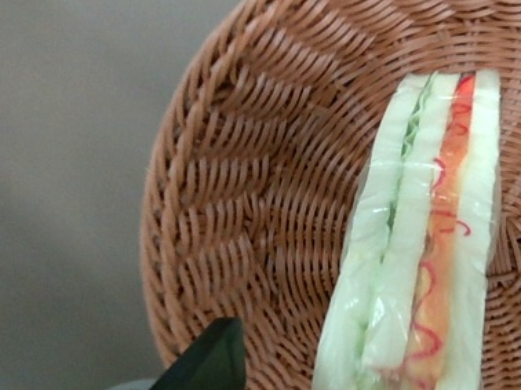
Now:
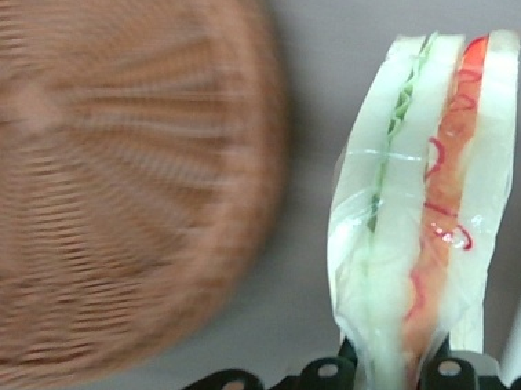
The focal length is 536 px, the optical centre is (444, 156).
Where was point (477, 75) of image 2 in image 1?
moved
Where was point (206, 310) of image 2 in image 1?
out of view
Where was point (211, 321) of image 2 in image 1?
out of view
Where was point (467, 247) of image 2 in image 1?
moved
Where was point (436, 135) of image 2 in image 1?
moved
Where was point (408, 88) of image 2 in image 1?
moved
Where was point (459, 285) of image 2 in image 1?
moved
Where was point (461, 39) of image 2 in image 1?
moved
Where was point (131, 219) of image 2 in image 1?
[509, 388]
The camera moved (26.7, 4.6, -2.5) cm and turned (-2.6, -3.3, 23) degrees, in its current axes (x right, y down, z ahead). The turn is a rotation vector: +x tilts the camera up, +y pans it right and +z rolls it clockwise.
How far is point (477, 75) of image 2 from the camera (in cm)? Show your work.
Match in image 1: it moved, so can't triangulate
Depth by eye ~ 16.9 cm
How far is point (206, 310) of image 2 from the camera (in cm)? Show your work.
Match in image 1: out of view, so can't triangulate
Depth by eye ~ 26.7 cm
